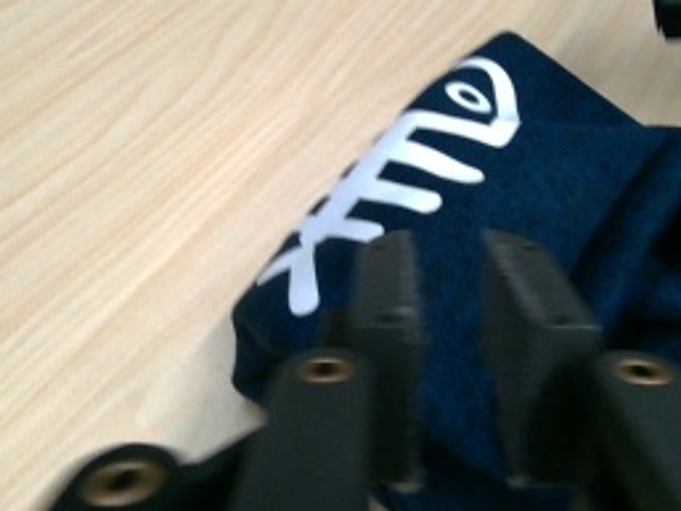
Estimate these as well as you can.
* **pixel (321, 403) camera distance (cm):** 6.5
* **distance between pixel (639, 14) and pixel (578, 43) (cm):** 5.6
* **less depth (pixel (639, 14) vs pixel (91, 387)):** pixel (91, 387)
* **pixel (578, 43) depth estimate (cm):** 33.2
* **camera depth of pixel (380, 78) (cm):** 31.5
